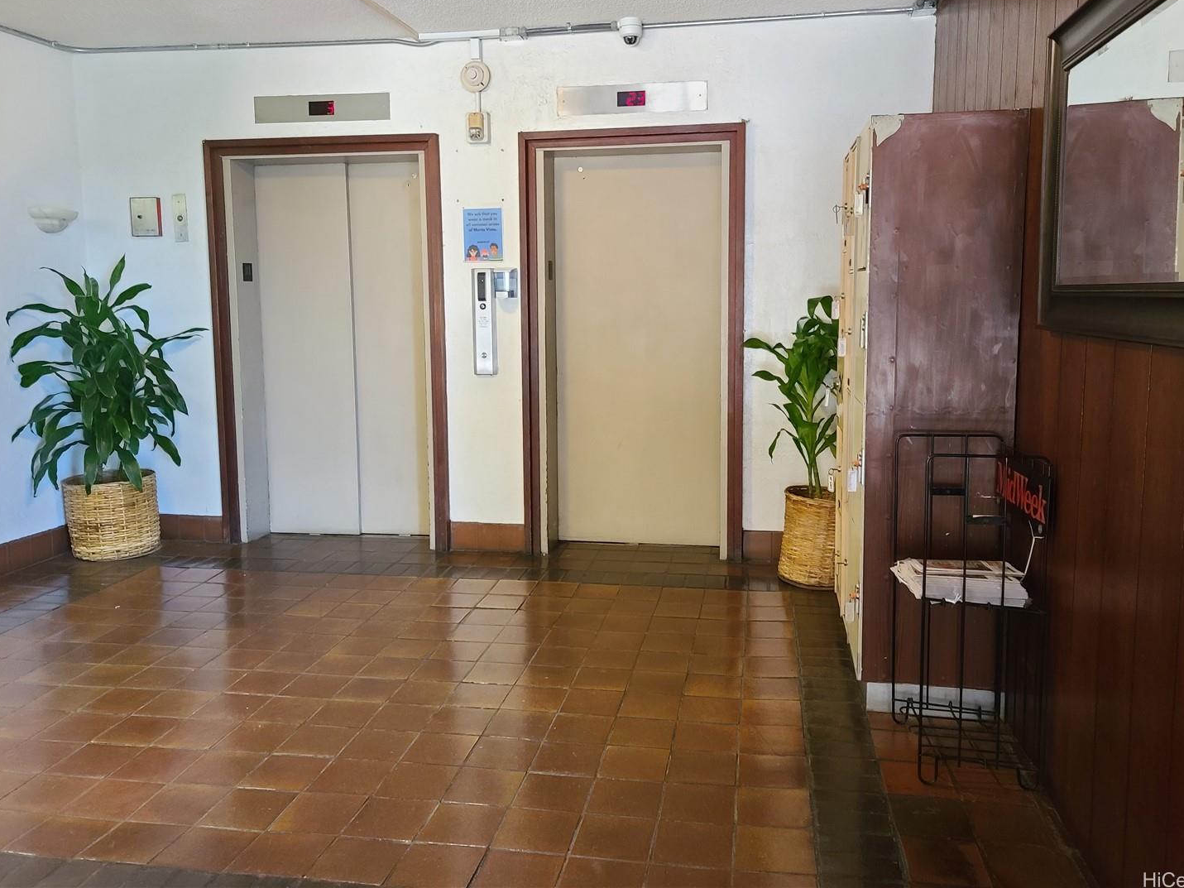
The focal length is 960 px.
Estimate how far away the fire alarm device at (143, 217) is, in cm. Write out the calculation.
Edge pixels: (145, 196), (145, 238)
True size ~ 23.3 cm
Size in pixels = 238 - 196 = 42 px
Distance from the camera = focal length * true size / size in pixels = 960 * 23.3 / 42 = 532.6 cm
